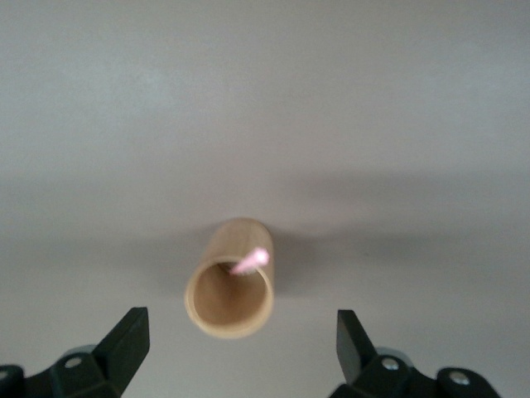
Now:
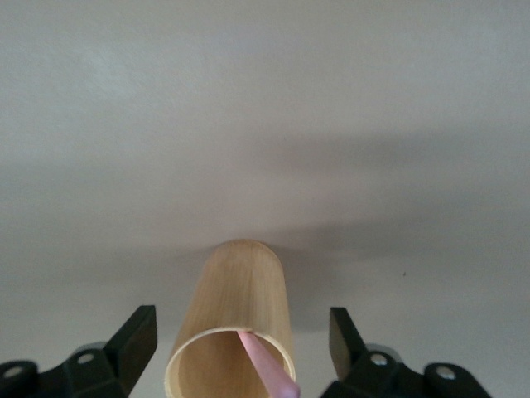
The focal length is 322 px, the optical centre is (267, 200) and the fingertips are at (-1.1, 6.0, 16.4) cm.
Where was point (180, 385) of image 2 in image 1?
[195, 303]
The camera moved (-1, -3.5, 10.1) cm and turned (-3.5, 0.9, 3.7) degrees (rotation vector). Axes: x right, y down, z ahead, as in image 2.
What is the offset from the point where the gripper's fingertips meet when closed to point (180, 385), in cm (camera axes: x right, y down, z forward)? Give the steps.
Match in image 1: (195, 303)
Lens distortion: small
With the camera's turn undone = (195, 303) rotated by (3.5, -0.9, -3.7) degrees = (197, 287)
Disparity in y = 287 - 385 = -98 px
Pixels from centre = 287 - 200 = 87 px
Depth = (focal length * move down - pixels from centre * move ahead) / disparity = (322 * (-3.5) - 87 * 10.1) / (-98) = (-1127 - 878.7) / (-98) = -2005.7 / (-98) = 20.5 cm
Right of the camera = (x - centre x) * depth / focal length = (180 - 267) * 20.5 / 322 = -5.5 cm
Down from the camera = (y - centre y) * depth / focal length = (385 - 200) * 20.5 / 322 = 11.8 cm
Offset = (right, down, depth) - fingertips = (-5.5, 11.8, 20.5) - (-1.1, 6.0, 16.4) = (-4.4, 5.8, 4.1) cm
Between the fingers? no
